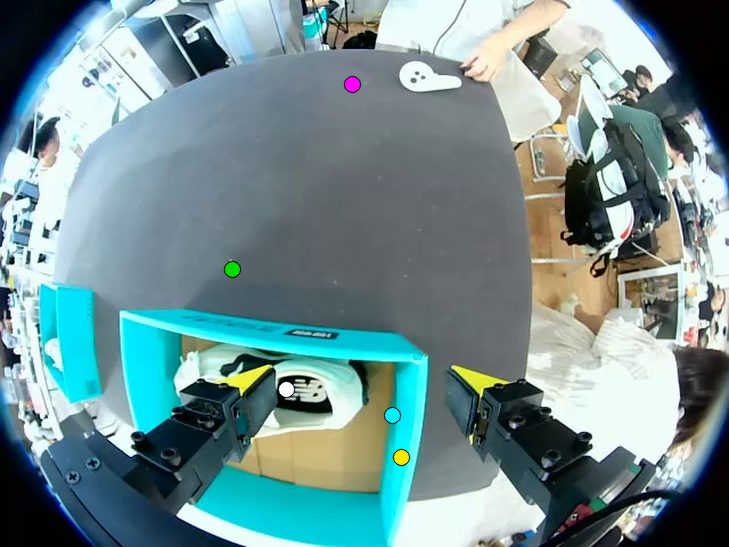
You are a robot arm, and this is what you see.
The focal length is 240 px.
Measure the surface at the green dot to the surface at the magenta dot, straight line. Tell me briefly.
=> approx 16.7 inches
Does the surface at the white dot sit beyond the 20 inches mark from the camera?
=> no
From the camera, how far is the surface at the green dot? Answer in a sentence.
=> That's 13.2 inches.
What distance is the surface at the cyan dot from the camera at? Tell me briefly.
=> Roughly 12.1 inches.
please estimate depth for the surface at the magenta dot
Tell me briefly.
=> Maybe 14.8 inches.
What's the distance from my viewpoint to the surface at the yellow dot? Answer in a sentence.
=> I'd say 8.0 inches.
